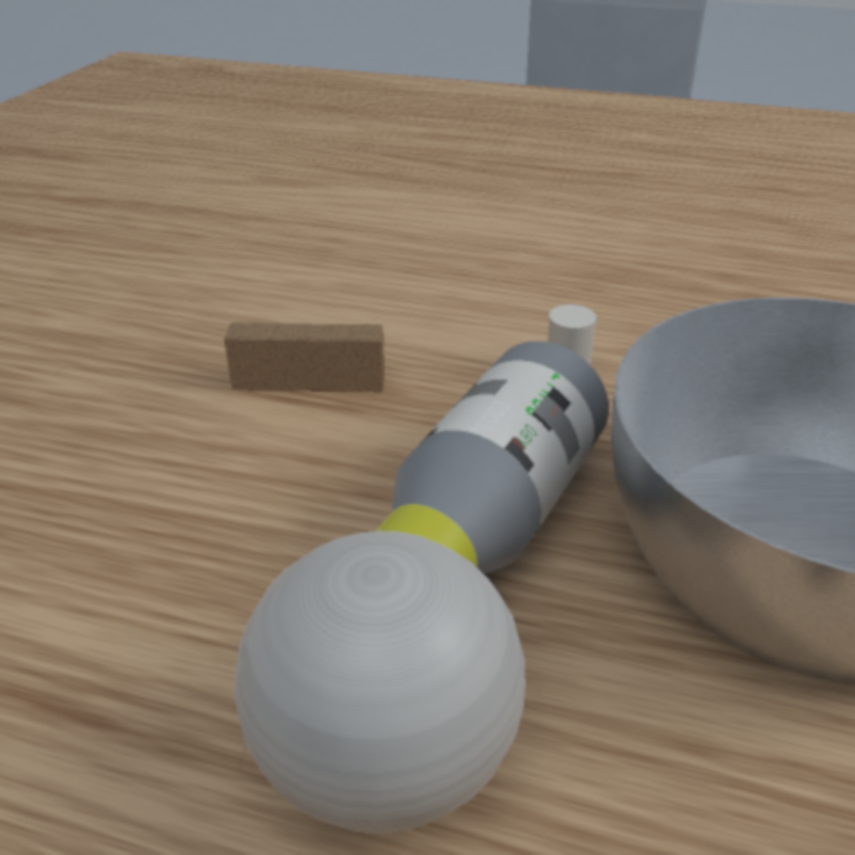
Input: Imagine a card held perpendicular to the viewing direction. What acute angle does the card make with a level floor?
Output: 54 degrees
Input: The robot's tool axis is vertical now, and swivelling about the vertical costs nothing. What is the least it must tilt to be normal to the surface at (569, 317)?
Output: 2 degrees
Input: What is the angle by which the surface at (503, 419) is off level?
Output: 9 degrees
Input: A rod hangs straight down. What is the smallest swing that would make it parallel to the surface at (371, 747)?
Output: 27 degrees
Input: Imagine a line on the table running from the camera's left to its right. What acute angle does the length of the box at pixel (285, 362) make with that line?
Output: 2 degrees
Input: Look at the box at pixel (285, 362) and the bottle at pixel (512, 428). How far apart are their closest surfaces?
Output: 5 cm
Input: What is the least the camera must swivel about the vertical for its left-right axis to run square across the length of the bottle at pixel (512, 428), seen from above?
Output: 30 degrees
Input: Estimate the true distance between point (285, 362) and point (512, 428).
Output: 12 cm
